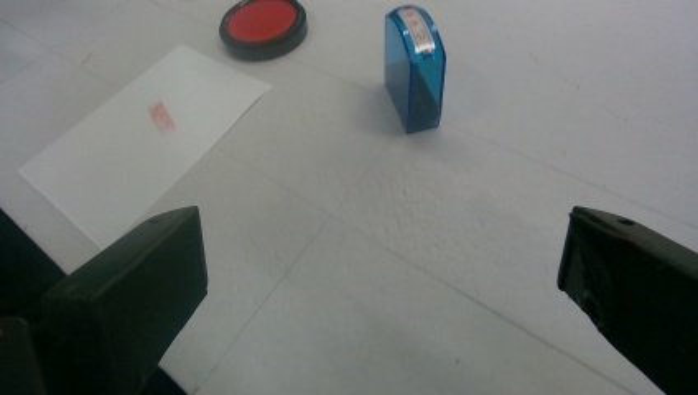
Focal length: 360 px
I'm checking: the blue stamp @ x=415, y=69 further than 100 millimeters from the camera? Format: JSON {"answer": true}
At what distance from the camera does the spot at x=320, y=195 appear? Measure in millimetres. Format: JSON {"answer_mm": 207}
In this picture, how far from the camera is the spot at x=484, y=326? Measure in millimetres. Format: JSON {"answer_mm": 163}
